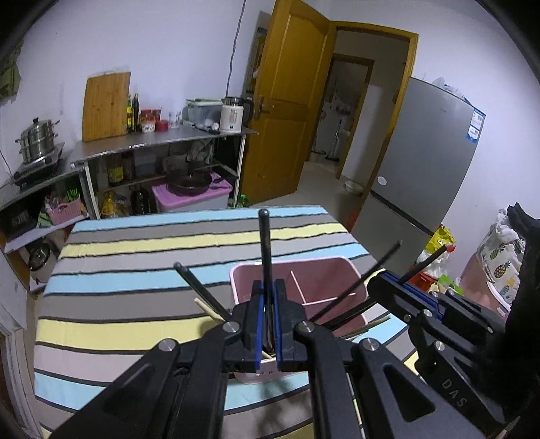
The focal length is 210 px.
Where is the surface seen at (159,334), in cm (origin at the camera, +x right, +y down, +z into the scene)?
(-15.7, 14.9, 24.6)

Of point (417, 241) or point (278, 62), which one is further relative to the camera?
point (278, 62)

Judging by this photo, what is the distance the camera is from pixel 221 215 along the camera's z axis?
523mm

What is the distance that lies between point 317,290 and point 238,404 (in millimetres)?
189

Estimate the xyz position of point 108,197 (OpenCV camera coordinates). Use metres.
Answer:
(-1.098, -0.237, 1.118)

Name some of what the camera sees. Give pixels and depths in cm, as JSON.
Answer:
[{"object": "table", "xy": [135, 270], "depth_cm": 32.0}, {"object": "pink organizer box", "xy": [337, 270], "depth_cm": 25.2}]

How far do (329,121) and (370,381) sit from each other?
4.076 meters

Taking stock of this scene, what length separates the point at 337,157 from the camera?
361.0cm

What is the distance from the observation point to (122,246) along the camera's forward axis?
0.361m

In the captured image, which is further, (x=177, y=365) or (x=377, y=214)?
(x=377, y=214)

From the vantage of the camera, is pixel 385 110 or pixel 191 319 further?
pixel 385 110

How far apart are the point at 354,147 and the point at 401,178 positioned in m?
2.028

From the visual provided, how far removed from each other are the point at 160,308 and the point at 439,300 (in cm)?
34.9

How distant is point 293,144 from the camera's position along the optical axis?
5.966 ft

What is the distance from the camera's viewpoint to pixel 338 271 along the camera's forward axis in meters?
0.252

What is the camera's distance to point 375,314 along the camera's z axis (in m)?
0.337

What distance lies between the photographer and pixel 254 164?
1.628 metres

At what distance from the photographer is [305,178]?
8.981 ft
